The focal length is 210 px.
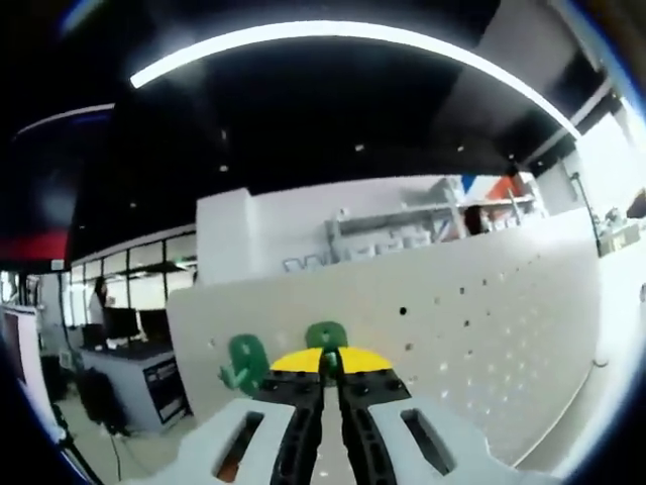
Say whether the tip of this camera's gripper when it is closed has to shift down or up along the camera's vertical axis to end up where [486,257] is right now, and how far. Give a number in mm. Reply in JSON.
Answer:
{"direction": "up", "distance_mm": 42}

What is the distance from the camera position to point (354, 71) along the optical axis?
1.382 metres

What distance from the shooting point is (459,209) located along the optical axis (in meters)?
2.327

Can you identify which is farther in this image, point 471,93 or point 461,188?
point 461,188

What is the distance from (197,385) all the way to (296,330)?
0.286 ft

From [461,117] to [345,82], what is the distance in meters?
1.553

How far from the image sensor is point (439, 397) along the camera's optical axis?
4.46 inches

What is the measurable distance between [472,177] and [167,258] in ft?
18.348

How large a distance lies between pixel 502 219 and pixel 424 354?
3.870 meters

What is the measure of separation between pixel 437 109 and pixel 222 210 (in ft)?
9.391

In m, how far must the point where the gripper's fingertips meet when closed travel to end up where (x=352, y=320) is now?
0.020

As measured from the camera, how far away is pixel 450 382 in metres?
0.116

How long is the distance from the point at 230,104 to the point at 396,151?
1.979 metres

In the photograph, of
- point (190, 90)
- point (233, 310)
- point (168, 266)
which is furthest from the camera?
point (168, 266)

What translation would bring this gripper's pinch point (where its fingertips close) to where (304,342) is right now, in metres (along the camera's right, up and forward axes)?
(-0.011, -0.007, -0.003)

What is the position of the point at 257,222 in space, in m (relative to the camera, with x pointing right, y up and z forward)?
(-0.890, 0.318, 2.693)

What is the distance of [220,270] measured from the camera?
90.21 inches

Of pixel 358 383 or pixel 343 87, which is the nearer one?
pixel 358 383

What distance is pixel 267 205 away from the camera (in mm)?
2752

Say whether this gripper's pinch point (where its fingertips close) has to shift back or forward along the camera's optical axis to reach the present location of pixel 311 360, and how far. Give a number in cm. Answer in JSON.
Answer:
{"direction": "back", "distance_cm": 3.2}

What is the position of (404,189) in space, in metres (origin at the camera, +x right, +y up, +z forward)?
(1.133, 0.836, 2.892)

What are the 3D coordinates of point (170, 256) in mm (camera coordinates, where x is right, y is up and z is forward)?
(-2668, -153, 2964)

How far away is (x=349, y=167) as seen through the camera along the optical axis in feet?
8.494

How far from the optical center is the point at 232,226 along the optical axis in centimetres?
242.9

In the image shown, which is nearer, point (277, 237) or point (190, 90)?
point (190, 90)

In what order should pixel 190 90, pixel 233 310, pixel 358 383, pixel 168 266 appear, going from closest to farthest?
pixel 358 383 → pixel 233 310 → pixel 190 90 → pixel 168 266

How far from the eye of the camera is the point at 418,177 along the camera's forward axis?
296.3 cm
